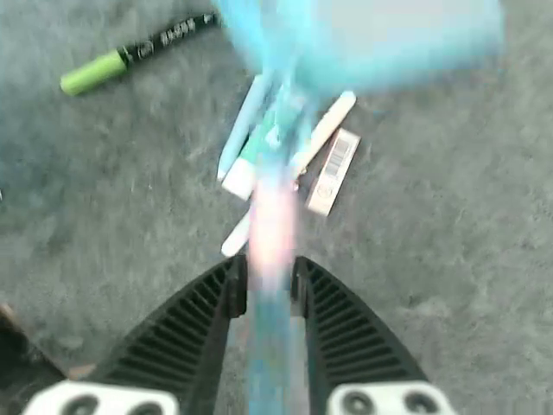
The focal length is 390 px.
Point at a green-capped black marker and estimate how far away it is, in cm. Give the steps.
Pixel: (114, 64)
Edge pixels: (61, 88), (216, 15)
Apparent size = sqrt((216 - 61)**2 + (88 - 15)**2) = 171 px
Physical size ~ 10.8 cm
Depth = focal length * physical size / apparent size = 390 * 10.8 / 171 = 24.6 cm
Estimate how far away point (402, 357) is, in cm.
8.8
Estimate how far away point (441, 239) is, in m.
0.286
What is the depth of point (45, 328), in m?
0.254
